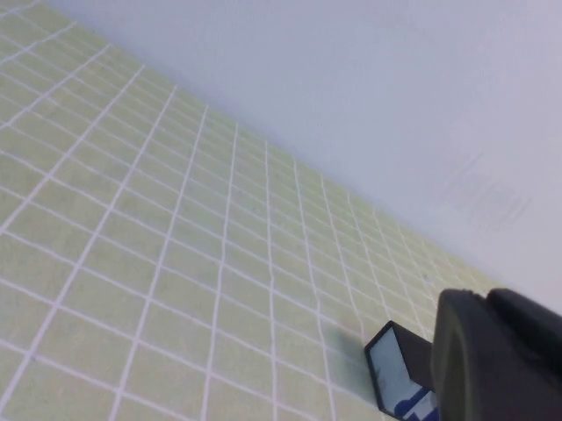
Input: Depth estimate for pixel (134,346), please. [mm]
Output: 318 millimetres
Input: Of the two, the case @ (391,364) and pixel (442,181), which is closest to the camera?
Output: the case @ (391,364)
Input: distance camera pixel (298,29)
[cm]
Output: 70.4 centimetres
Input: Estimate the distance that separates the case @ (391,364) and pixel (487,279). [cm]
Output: 51.6 centimetres
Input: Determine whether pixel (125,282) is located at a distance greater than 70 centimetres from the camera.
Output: nope
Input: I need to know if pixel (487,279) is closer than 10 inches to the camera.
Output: nope
